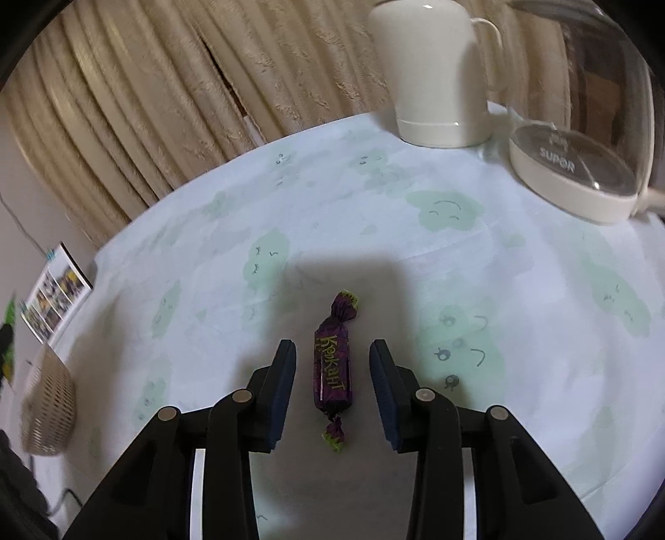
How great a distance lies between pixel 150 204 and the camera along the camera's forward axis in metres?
0.799

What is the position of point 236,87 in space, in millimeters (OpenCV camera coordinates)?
(-290, -599, 574)

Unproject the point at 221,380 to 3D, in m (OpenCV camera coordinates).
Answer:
(-0.072, 0.064, 0.147)

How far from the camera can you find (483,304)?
0.121 m

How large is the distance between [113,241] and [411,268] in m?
0.617

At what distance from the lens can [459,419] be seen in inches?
2.69

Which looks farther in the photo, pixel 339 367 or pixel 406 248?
pixel 406 248

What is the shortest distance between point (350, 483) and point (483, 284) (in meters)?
0.125

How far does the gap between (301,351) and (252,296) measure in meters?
0.067

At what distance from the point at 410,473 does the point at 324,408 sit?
0.167 feet

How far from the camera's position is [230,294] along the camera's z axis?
0.647 ft

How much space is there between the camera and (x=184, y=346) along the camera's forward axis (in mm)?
178

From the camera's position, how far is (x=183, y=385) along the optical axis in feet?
0.504

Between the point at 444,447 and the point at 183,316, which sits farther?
the point at 183,316

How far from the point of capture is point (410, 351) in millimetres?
122

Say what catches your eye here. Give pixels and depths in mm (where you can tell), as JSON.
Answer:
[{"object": "purple wrapped candy", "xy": [332, 361], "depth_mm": 120}, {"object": "glass kettle", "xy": [582, 165]}, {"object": "white thermos jug", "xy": [432, 70]}]

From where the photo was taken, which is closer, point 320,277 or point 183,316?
point 320,277

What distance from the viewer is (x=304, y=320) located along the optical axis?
15.6 cm
